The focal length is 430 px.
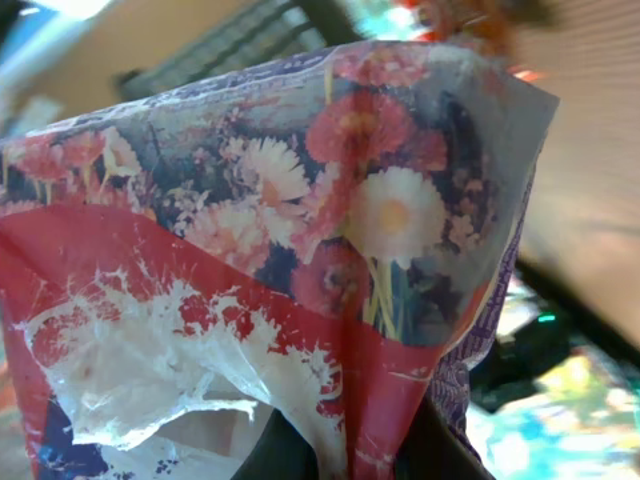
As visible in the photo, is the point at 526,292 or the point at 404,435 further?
the point at 526,292

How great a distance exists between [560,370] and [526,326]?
0.074m

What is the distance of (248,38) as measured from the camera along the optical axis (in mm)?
540

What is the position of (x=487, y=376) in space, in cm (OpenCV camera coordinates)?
(20.4, 16.6, 51.6)

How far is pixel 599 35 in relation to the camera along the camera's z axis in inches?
6.36

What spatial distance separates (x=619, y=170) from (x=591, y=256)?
0.161 metres

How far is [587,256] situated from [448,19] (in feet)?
0.871

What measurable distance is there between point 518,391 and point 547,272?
162 millimetres

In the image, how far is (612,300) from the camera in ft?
1.250

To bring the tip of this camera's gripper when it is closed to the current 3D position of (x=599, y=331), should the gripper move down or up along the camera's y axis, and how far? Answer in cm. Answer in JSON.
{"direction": "down", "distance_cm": 6.6}

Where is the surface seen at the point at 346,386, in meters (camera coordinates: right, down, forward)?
(0.004, 0.023, 0.067)

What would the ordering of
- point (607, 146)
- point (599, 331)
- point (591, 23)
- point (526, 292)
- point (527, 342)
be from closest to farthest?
point (591, 23)
point (607, 146)
point (599, 331)
point (527, 342)
point (526, 292)

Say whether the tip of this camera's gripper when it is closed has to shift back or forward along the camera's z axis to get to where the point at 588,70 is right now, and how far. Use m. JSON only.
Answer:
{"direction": "forward", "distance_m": 0.088}

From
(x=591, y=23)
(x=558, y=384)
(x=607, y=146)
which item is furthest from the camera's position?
(x=558, y=384)

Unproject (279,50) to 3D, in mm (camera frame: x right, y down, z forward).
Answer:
(-50, -235, 535)

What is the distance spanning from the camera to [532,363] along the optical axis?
19.92 inches

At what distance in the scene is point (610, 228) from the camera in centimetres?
27.9

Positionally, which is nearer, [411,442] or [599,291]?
[411,442]

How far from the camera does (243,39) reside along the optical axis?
54.3 cm

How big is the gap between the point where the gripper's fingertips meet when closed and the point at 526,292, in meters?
0.568

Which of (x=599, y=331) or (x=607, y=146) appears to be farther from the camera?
(x=599, y=331)

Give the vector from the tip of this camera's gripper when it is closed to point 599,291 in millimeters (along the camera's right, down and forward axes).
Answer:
(264, 15, 306)

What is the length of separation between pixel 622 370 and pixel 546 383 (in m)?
0.086

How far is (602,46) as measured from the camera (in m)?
0.164

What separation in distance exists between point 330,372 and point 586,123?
8.52 inches

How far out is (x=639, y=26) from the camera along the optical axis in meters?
0.141

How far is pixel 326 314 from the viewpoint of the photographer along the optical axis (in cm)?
6.8
